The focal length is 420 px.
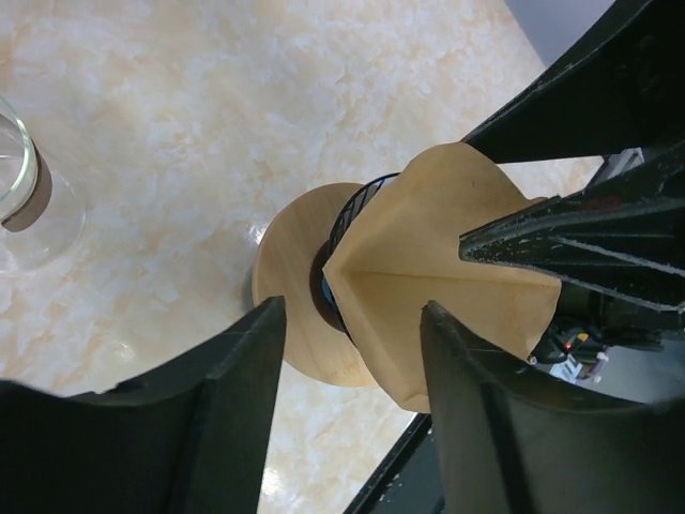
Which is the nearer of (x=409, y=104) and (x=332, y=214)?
(x=332, y=214)

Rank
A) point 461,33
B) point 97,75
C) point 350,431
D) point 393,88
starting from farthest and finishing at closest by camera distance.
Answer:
point 461,33 > point 393,88 > point 350,431 > point 97,75

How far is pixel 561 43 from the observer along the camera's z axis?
0.59 metres

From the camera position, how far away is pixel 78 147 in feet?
1.04

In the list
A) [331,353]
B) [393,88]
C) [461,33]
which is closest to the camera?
[331,353]

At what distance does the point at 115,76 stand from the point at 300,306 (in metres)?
0.26

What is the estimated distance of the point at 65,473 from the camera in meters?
0.04

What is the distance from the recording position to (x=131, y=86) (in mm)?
339

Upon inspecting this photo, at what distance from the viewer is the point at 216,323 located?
0.34m

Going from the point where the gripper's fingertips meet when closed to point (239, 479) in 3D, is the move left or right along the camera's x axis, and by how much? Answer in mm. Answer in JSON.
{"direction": "left", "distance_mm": 25}

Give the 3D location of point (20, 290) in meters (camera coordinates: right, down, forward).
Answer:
(-0.230, 0.023, 0.290)

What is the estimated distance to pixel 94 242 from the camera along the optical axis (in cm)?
31.4

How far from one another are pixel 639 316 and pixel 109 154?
0.48 meters

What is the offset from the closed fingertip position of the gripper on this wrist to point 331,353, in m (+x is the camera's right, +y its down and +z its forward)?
(-0.010, 0.035, 0.085)

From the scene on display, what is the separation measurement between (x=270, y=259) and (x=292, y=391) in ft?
0.60

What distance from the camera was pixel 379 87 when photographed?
17.65 inches

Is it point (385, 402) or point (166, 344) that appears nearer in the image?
point (166, 344)

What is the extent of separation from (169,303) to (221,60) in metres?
0.22

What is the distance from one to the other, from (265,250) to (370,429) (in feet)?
0.81

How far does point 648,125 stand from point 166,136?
0.33m

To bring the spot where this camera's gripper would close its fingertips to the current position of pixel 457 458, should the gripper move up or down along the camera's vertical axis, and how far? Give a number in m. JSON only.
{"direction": "down", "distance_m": 0.027}

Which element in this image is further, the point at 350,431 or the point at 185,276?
the point at 350,431

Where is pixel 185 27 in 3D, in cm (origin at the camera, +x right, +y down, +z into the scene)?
(-14.3, -20.3, 36.4)

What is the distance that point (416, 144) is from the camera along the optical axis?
46.0 centimetres

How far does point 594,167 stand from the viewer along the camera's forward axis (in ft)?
1.96

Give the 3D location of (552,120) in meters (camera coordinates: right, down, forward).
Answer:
(0.084, -0.056, 0.170)

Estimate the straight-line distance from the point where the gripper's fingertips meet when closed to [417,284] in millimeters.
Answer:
32
